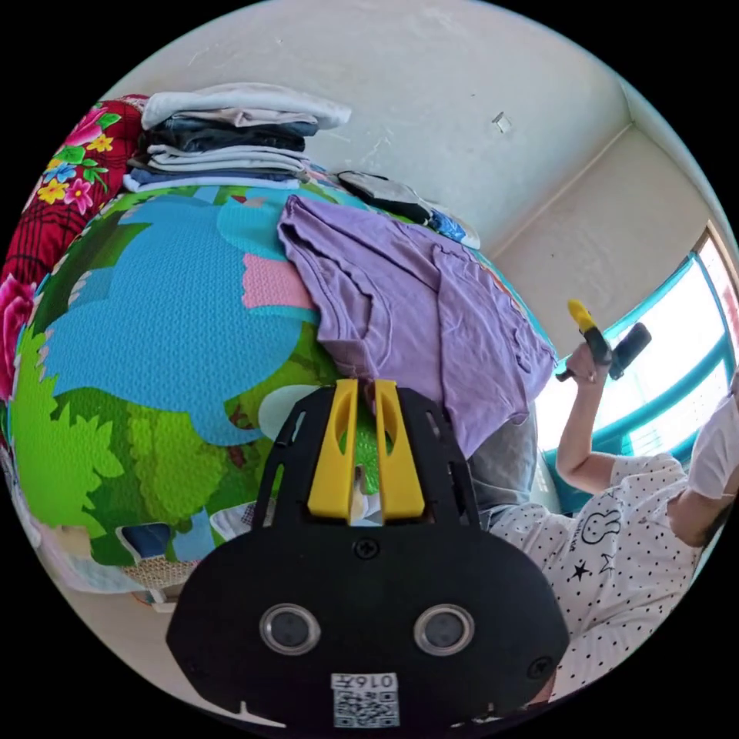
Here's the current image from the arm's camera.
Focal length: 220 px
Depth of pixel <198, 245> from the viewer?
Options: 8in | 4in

8in

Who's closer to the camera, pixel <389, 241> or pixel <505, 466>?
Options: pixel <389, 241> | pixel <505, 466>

pixel <389, 241>

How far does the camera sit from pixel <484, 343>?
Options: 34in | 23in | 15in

15in

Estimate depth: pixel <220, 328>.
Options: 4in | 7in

7in

